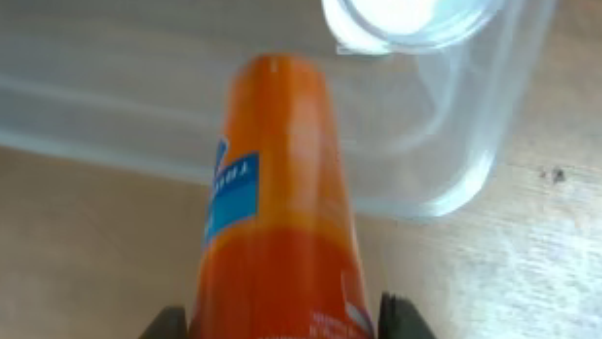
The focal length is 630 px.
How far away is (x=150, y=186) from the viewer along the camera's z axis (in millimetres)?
293

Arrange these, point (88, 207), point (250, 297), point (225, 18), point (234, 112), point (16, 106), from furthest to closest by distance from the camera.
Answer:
point (88, 207) > point (16, 106) > point (225, 18) > point (234, 112) > point (250, 297)

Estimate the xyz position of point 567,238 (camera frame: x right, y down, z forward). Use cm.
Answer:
(11.8, 3.0, 29.3)

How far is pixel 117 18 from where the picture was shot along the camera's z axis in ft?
0.843

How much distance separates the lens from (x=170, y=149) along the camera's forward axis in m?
0.284

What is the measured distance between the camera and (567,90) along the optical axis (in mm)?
262

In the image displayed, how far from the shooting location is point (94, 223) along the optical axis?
304 millimetres

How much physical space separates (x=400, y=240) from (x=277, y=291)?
0.714 ft

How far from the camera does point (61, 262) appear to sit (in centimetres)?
31.6

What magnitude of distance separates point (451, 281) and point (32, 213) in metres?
0.203

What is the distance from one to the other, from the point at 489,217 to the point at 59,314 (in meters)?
0.221

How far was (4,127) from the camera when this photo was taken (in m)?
0.283

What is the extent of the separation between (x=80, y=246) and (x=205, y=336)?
0.803ft

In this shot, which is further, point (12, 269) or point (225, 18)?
point (12, 269)

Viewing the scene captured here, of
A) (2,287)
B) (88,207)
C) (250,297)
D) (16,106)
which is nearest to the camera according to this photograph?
(250,297)

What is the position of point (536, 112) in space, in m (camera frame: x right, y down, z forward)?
(0.097, -0.024, 0.267)

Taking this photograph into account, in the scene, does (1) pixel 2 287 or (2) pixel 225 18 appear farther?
(1) pixel 2 287

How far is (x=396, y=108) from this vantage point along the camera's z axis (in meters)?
0.269

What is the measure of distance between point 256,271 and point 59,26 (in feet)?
0.687

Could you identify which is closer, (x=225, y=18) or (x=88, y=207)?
(x=225, y=18)

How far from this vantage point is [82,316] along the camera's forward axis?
331 mm

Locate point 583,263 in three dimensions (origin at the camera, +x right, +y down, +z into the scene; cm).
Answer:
(12.6, 4.2, 29.9)

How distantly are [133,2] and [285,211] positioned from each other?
185 millimetres
